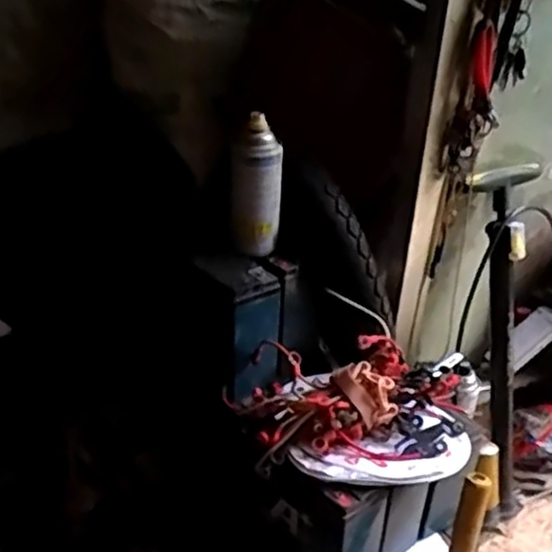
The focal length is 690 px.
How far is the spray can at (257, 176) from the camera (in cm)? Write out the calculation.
Opposite edges: (257, 112), (257, 258)
Real size ~ 19.1 cm
Apparent size = 258 - 112 = 146 px
Distance from the camera = focal length * real size / apparent size = 690 * 19.1 / 146 = 90.3 cm
